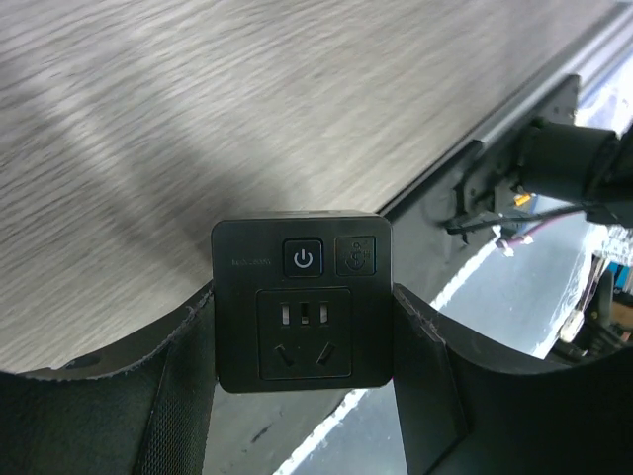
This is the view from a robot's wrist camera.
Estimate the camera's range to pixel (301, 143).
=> about 19 cm
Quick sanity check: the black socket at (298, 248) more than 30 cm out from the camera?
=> no
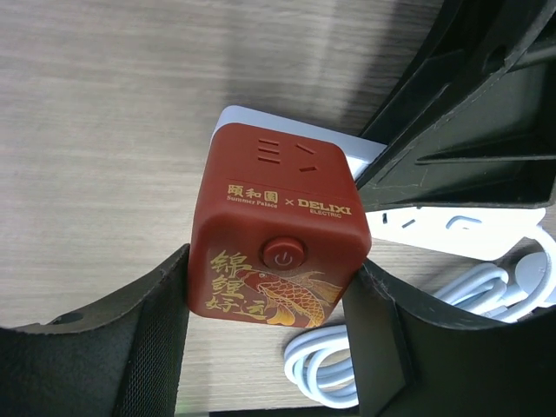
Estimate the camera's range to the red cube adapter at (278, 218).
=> about 10 cm
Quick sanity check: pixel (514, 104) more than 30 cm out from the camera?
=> no
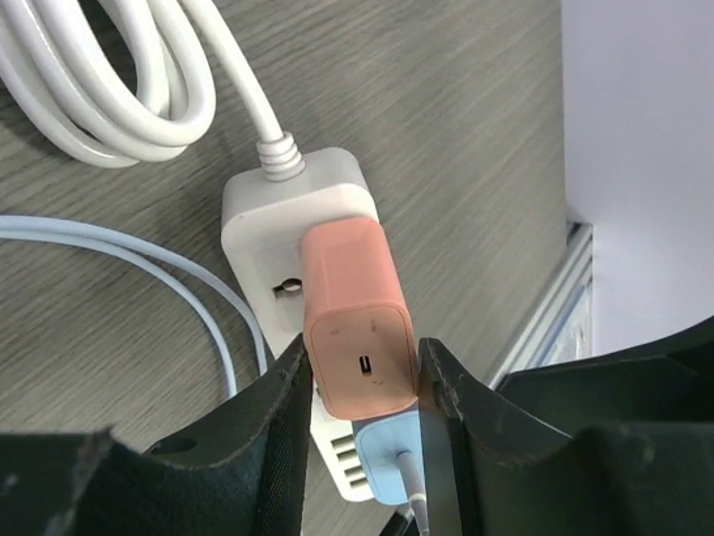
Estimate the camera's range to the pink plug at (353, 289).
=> about 13 cm
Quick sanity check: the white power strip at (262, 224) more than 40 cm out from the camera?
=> no
